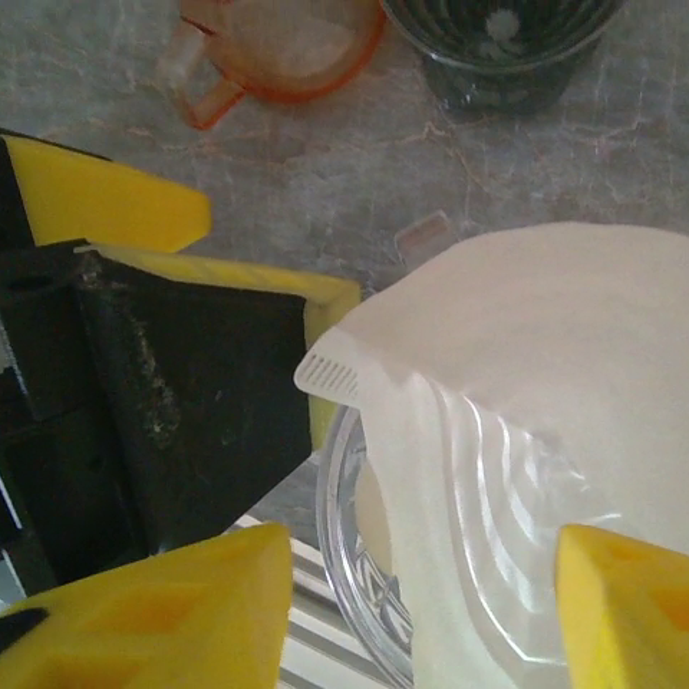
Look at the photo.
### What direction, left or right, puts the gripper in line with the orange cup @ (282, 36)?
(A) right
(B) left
B

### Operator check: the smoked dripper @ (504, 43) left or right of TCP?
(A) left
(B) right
B

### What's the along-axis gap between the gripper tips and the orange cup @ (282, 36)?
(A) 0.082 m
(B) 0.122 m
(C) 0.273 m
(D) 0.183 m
C

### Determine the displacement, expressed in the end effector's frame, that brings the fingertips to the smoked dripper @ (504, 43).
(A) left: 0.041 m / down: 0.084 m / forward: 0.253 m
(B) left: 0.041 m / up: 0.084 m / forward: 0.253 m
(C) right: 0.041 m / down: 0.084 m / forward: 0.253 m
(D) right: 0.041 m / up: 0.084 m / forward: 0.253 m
D

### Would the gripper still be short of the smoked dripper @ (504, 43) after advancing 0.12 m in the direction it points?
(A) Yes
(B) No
A

